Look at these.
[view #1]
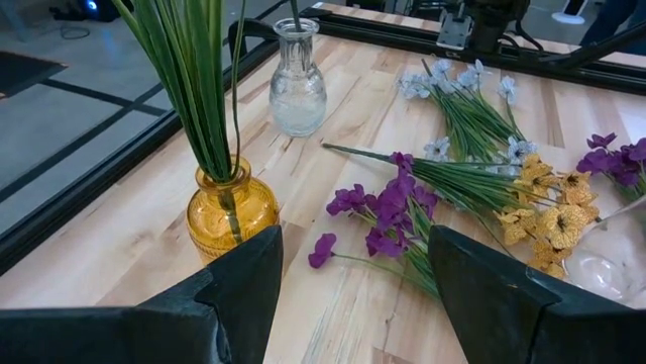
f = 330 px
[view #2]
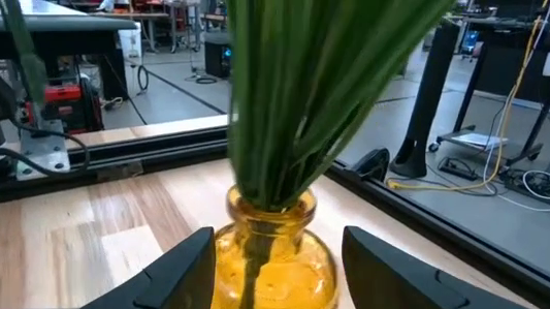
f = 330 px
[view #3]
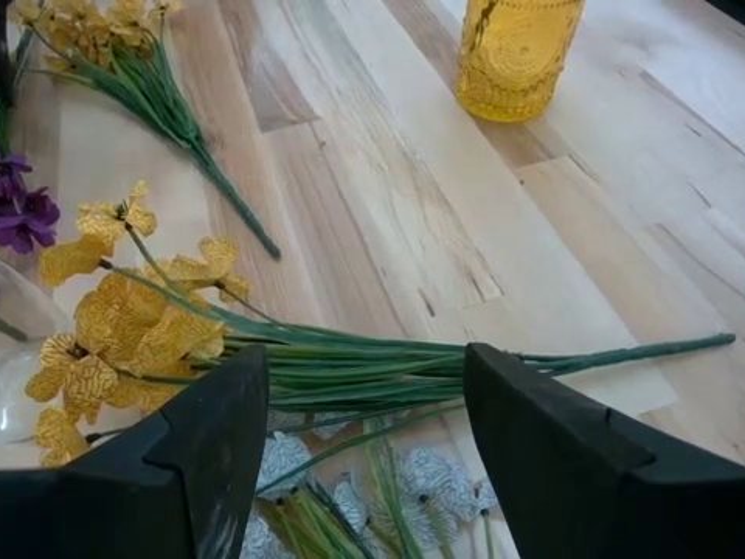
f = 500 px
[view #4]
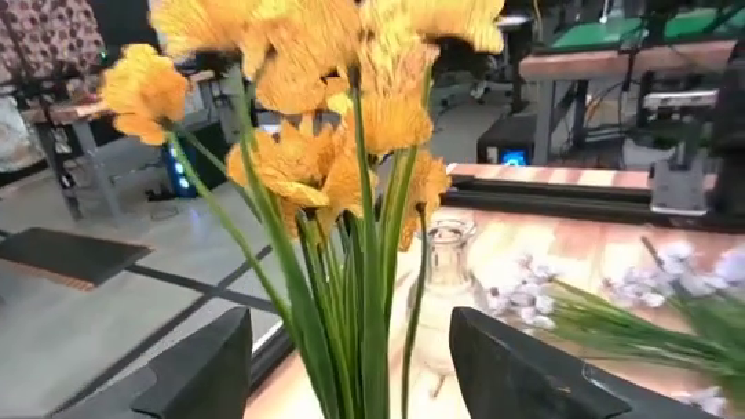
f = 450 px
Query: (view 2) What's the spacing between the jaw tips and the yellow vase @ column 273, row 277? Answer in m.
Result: 0.013 meters
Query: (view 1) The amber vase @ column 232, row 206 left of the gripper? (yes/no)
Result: Yes
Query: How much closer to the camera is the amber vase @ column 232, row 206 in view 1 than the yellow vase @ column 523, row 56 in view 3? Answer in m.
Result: 0.088 meters
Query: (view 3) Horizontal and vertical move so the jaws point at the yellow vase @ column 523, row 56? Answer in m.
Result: 0.111 meters right / 0.076 meters up
